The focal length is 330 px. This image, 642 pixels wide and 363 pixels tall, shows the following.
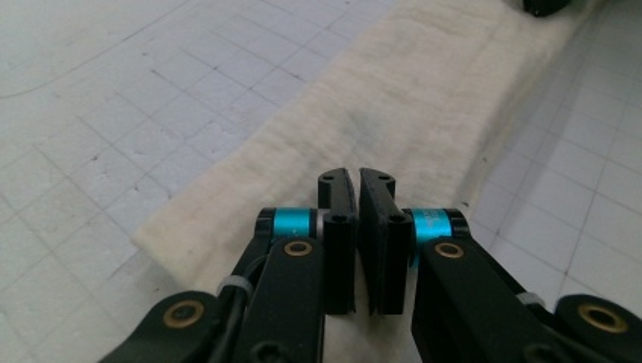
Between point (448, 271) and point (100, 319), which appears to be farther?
point (100, 319)

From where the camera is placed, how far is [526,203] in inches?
4.86

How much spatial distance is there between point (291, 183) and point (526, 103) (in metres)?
0.118

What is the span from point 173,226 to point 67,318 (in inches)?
1.63

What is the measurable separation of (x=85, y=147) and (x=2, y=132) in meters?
0.040

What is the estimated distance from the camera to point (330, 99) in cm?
14.8

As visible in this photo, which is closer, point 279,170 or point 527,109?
point 279,170

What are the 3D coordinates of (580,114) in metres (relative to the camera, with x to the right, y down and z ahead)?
(0.118, -0.031, 0.148)

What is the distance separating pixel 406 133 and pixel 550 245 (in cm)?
6.4

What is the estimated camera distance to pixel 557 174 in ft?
0.428

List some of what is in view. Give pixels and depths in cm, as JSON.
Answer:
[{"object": "cloth", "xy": [409, 97], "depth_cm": 14.6}]

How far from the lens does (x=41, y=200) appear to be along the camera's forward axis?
0.123 m

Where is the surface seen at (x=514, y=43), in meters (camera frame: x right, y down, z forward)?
(0.099, -0.071, 0.168)

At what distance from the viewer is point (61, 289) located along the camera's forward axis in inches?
4.16

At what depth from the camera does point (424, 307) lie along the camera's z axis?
69 mm

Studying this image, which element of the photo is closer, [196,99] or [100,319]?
[100,319]

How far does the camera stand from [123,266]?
4.32 inches

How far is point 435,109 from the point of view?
0.470ft
